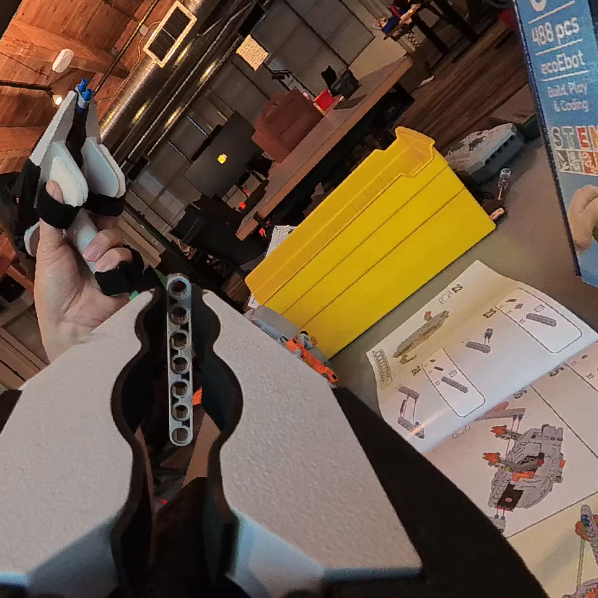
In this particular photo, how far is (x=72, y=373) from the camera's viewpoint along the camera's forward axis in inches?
3.54

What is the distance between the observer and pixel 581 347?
321mm

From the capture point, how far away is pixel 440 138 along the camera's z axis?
13.126 feet

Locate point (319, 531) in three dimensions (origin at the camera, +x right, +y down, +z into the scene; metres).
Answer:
(0.002, 0.032, 0.069)

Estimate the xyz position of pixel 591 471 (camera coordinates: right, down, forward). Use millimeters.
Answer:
(122, 78, 251)

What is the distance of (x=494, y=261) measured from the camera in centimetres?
47.5

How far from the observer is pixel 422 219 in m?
0.509

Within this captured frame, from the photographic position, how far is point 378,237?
512 millimetres

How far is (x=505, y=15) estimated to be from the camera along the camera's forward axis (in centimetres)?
439.8

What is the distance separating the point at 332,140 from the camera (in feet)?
5.657

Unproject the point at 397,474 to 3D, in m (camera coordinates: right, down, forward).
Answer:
(0.014, 0.028, 0.081)

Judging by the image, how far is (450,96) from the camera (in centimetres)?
491.0
